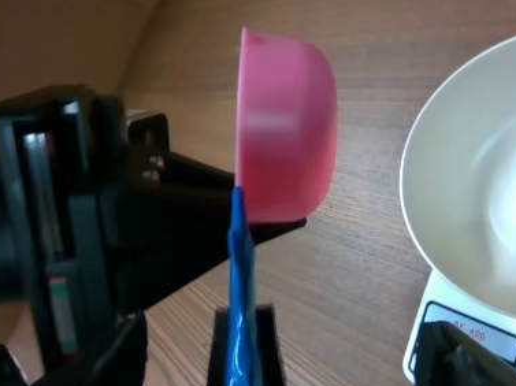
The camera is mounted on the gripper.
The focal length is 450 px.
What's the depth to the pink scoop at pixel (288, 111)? 136 millimetres
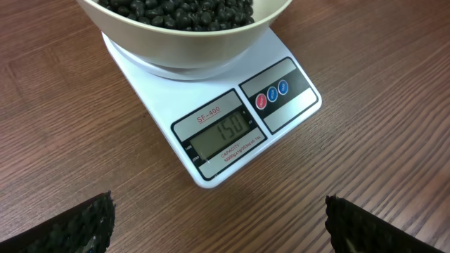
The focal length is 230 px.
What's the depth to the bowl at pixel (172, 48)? 136 millimetres
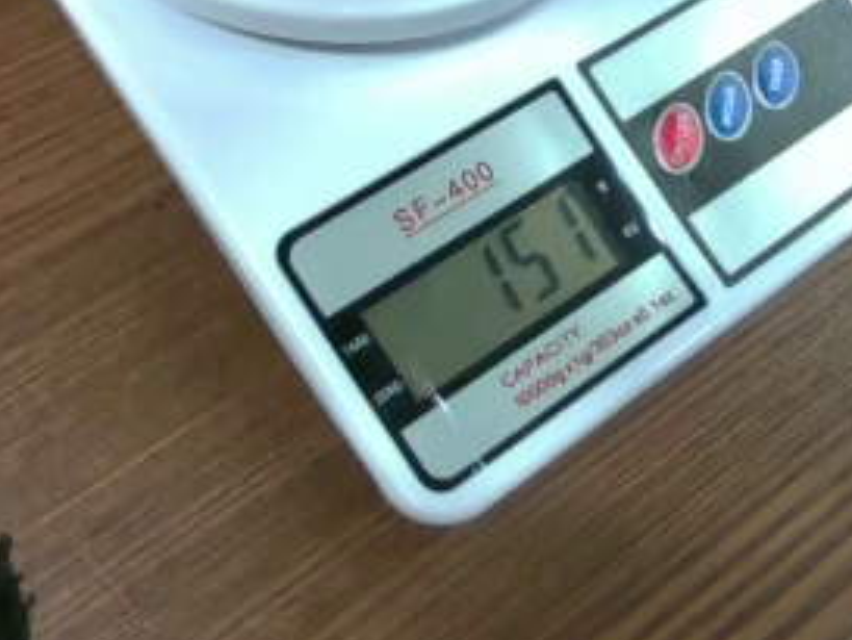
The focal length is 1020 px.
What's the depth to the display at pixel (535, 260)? 199 millimetres
